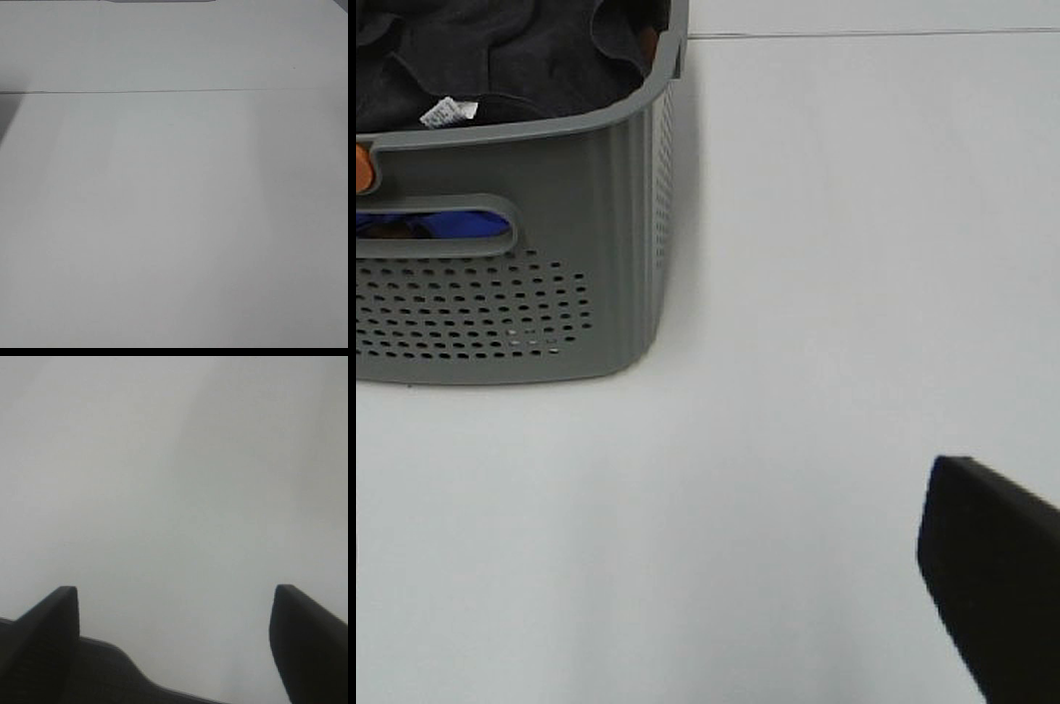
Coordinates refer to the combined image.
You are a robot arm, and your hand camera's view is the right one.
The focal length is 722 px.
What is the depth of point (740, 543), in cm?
36.6
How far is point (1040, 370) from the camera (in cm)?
42.9
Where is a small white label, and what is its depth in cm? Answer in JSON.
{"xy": [446, 112], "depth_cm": 46.6}
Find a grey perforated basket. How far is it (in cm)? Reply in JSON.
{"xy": [465, 293], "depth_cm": 36.4}
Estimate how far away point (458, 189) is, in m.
0.309
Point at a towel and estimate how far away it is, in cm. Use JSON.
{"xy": [496, 59], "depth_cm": 51.3}
